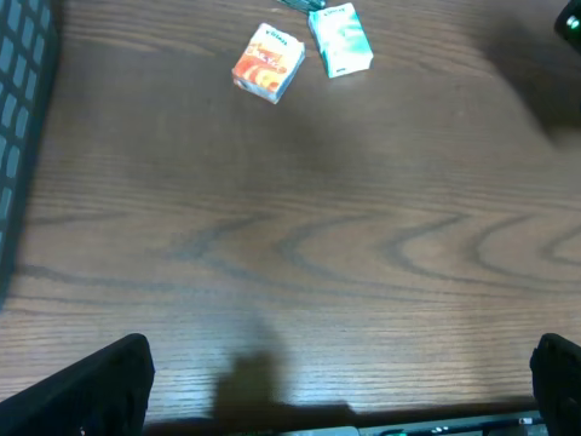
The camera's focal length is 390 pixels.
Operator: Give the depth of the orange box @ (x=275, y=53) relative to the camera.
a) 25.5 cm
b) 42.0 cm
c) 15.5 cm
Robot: b
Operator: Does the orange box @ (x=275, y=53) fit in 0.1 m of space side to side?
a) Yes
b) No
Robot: a
